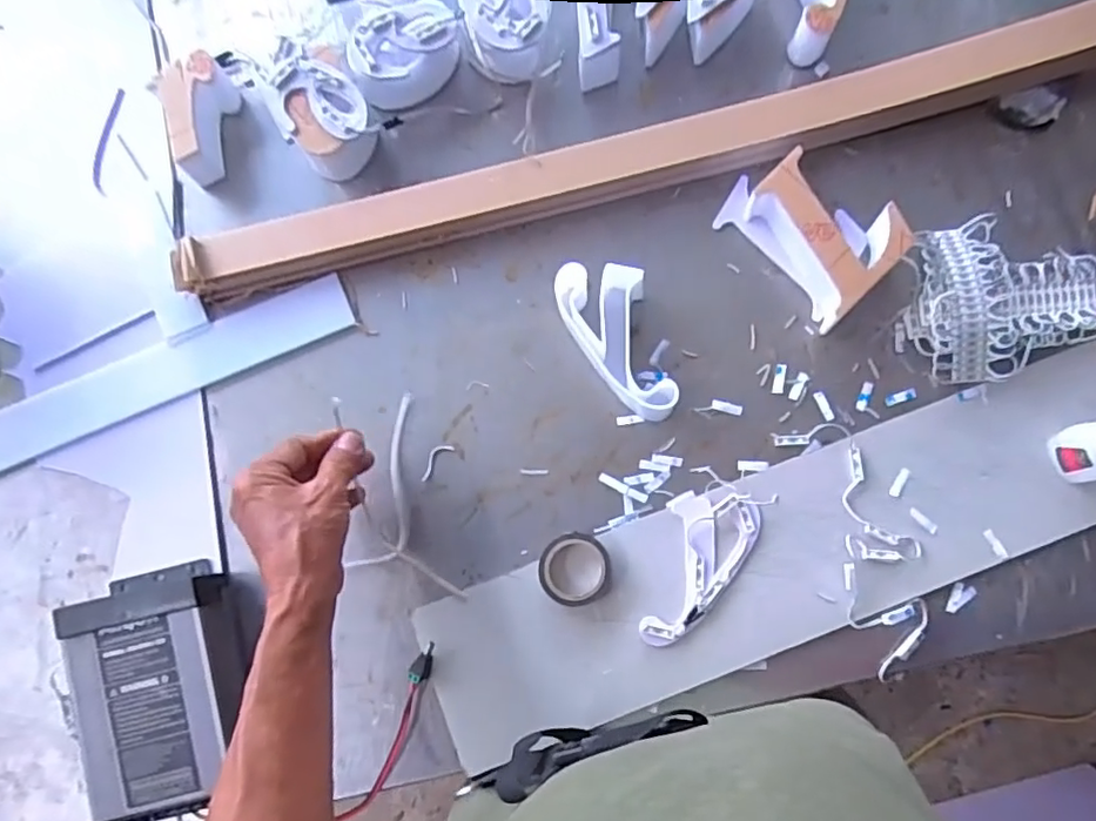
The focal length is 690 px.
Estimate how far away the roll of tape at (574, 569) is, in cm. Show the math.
Edges: (574, 532), (574, 607)
Real size ≈ 6.0 cm
Apparent size = 607 - 532 = 75 px
Distance = focal length · real size / apparent size = 690 · 6.0 / 75 = 55.2 cm
